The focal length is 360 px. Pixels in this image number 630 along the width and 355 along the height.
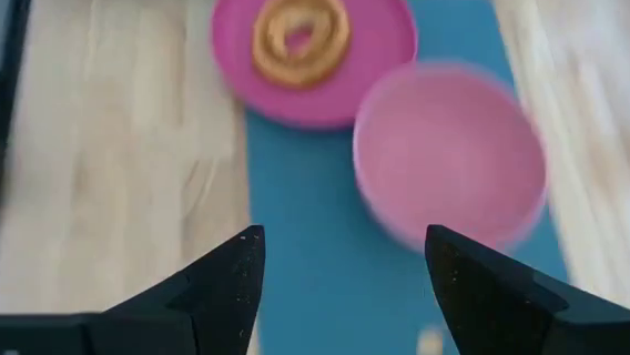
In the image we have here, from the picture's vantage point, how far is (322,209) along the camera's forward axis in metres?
0.315

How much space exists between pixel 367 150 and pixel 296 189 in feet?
0.237

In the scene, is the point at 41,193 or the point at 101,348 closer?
the point at 101,348

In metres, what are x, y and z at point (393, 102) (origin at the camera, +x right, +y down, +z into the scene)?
(0.065, -0.062, 0.296)

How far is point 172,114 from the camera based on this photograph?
32.9cm

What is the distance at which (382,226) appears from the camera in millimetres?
315

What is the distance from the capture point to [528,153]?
10.80 inches

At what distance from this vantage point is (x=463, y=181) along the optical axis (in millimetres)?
310

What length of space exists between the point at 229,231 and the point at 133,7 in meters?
0.246

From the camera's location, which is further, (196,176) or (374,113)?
(196,176)

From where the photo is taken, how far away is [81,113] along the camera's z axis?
32.2cm

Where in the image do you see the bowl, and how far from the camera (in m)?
(451, 158), 0.318 m

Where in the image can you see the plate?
(374,41)

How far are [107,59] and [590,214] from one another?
0.482m

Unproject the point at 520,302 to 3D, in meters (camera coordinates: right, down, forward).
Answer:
(0.038, 0.023, 0.065)

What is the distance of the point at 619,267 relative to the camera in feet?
1.072

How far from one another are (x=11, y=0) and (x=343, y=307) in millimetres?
426

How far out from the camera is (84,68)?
0.334 m

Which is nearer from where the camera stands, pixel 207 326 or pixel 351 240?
pixel 207 326
